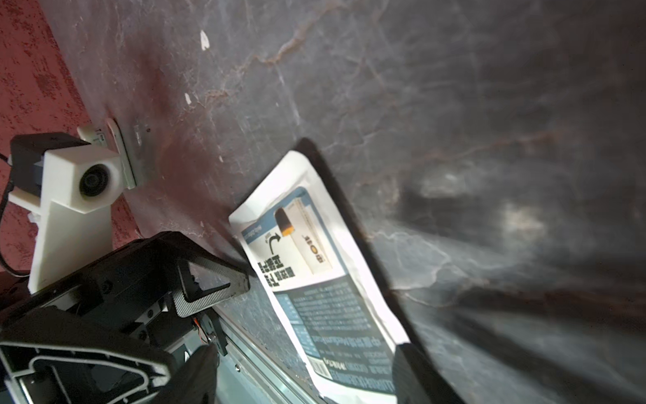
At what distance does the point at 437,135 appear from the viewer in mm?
79

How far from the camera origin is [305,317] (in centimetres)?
15.1

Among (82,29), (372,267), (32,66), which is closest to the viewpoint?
(372,267)

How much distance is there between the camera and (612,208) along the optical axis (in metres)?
0.062

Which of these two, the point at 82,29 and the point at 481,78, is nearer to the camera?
the point at 481,78

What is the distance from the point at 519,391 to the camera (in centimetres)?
9.2

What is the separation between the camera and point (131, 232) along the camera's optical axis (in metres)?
0.610

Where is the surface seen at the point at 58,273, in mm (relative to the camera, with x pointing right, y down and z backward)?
(-167, 42, -160)

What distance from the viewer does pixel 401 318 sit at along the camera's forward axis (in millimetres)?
115

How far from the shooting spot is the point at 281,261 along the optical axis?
148mm

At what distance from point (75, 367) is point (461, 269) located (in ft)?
0.603

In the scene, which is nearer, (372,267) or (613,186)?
(613,186)

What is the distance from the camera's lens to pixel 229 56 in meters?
0.129

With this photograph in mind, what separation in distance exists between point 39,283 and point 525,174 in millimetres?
238

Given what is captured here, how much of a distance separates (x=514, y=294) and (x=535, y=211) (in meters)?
0.024

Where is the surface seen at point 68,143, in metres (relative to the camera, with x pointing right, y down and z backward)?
(-0.149, -0.032, -0.150)

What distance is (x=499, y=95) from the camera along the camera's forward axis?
0.067 m

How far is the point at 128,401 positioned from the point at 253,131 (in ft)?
0.461

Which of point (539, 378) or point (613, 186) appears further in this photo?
point (539, 378)

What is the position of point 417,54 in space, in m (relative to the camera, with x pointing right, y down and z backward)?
(0.024, -0.036, -0.075)

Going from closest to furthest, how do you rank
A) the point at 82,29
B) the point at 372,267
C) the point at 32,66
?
the point at 372,267 → the point at 82,29 → the point at 32,66

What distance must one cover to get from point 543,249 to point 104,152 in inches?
8.30

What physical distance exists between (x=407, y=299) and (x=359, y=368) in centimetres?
5.0
